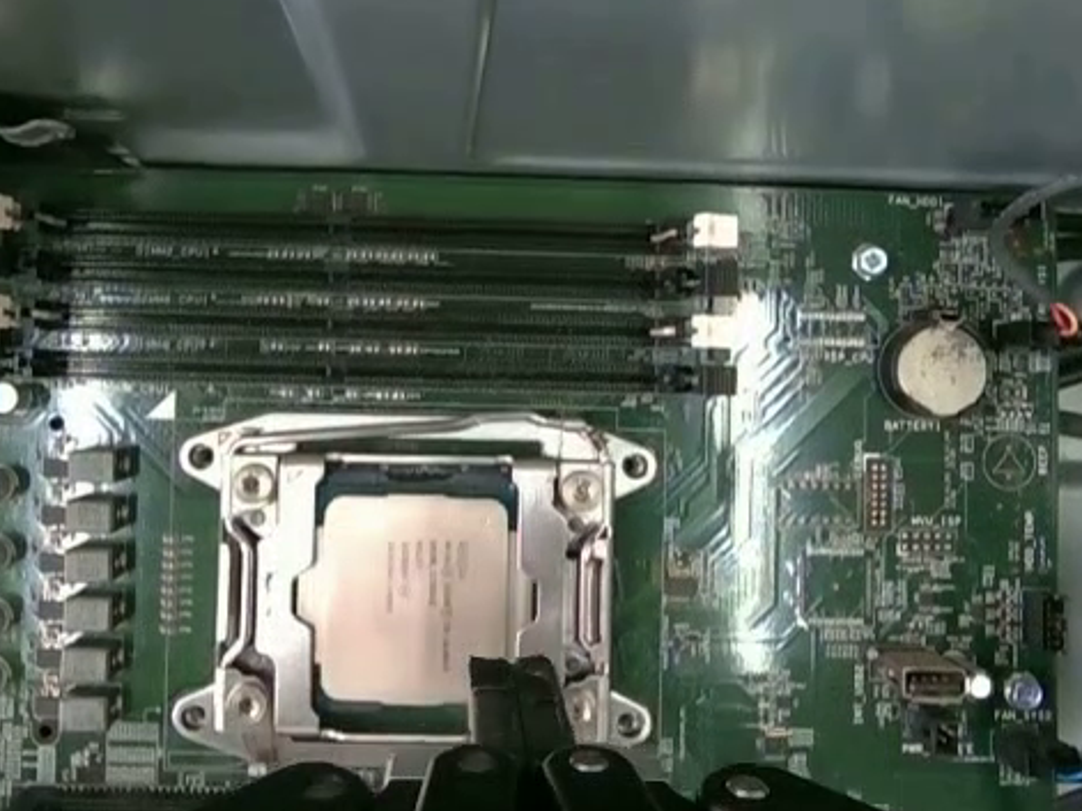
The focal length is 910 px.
What depth does the camera see the cpu cover at (x=580, y=557) at? Answer in cm. Digits only.
Answer:
19.2
What depth does the camera see the round coin battery at (x=938, y=366) at? Answer in cm. Digits only.
Answer:
19.6
Jaw opening for the round coin battery at (x=938, y=366)? Answer in cm. Digits only.
Answer:
2.4
